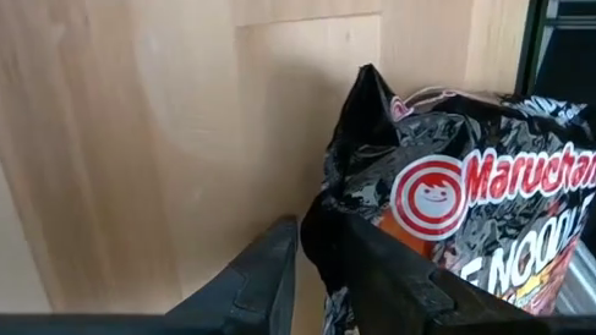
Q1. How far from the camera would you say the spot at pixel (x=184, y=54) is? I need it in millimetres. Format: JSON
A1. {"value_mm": 67}

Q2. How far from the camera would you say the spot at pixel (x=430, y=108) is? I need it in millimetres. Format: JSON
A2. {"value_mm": 106}

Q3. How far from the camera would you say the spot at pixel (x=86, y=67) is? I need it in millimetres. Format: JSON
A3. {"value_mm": 58}

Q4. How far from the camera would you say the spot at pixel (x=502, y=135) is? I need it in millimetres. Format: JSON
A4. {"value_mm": 112}

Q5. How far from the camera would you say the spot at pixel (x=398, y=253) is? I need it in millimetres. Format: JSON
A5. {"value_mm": 81}

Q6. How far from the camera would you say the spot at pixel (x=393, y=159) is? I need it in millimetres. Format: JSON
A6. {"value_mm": 100}

